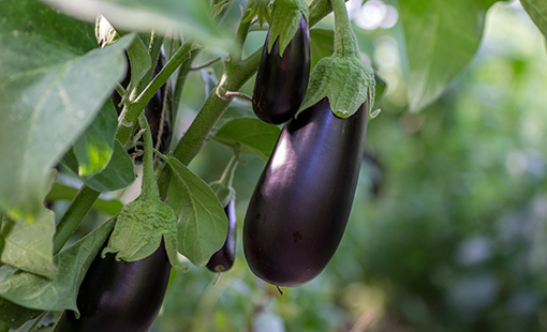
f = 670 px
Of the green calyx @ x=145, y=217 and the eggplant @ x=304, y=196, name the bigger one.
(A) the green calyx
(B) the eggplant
(B) the eggplant
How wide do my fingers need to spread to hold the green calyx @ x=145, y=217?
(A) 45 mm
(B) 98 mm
(A) 45 mm
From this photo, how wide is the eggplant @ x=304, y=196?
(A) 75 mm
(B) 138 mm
(A) 75 mm
